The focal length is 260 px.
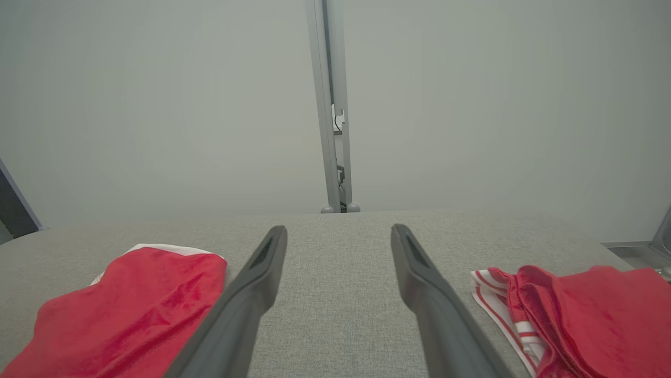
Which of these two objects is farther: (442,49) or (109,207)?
(109,207)

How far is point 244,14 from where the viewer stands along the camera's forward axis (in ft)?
1.853

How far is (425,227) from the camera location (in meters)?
0.372

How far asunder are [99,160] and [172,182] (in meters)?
0.217

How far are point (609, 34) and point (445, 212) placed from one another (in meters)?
0.574

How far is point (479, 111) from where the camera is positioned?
611 millimetres

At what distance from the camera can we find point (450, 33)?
1.814ft

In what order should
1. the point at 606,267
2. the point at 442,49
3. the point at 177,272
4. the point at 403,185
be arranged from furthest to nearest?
the point at 403,185
the point at 442,49
the point at 177,272
the point at 606,267

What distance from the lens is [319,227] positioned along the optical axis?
0.400 metres

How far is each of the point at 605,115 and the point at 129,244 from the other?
3.353 feet

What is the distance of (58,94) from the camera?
0.641 m

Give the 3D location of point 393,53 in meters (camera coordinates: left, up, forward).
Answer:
(-0.131, 0.358, 0.581)

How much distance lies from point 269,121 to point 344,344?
1.917 ft

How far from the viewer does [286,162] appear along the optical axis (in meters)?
0.694

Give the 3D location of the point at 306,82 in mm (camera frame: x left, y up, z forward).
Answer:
(70, 307, 616)

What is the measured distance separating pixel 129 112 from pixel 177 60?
0.199 metres

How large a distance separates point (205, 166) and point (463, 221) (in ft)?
2.151

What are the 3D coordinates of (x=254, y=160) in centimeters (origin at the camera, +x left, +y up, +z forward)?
(22.0, 13.4, 69.6)

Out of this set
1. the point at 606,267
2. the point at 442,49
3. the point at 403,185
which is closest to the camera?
the point at 606,267

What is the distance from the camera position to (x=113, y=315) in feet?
0.706

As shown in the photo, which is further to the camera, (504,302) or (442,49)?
(442,49)

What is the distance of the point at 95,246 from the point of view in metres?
0.402
